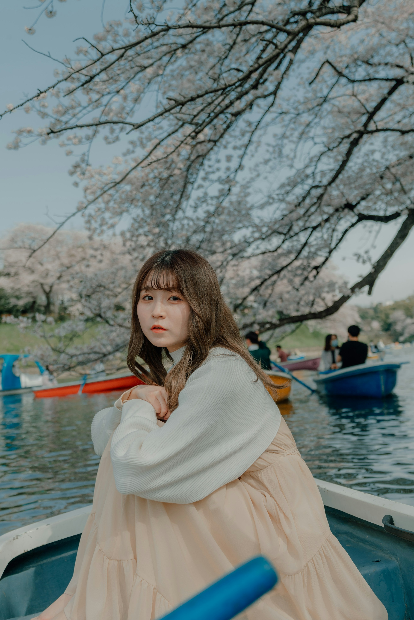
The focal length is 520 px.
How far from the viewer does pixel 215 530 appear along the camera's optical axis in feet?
4.88

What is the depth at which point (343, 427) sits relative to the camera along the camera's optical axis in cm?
817

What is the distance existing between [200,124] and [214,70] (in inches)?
87.7

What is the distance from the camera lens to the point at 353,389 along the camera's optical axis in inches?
427

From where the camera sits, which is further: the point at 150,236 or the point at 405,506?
the point at 150,236

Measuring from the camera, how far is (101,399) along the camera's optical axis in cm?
1576

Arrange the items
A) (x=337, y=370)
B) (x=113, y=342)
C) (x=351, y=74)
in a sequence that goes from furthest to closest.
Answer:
(x=337, y=370) → (x=113, y=342) → (x=351, y=74)

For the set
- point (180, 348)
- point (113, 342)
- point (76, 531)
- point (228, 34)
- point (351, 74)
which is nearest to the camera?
point (180, 348)

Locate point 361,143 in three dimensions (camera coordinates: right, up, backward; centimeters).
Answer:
(225, 243, -760)

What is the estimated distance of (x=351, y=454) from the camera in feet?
21.0

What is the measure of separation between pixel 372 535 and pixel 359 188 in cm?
725

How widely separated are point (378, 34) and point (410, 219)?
14.0 feet

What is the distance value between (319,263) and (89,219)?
344 cm

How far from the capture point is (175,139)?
7.20 metres

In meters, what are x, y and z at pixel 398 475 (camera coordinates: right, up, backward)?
(2.00, -1.73, -5.37)

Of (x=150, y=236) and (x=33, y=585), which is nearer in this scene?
(x=33, y=585)

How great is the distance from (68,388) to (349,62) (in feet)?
44.9

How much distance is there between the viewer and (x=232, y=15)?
5888 mm

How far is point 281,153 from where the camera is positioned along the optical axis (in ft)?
28.4

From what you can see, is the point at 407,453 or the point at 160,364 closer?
the point at 160,364

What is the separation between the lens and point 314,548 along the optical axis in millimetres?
1546

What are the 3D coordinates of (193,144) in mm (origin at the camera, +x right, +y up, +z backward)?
(-144, 1695, -5340)

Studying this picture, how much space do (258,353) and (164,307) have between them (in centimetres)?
864
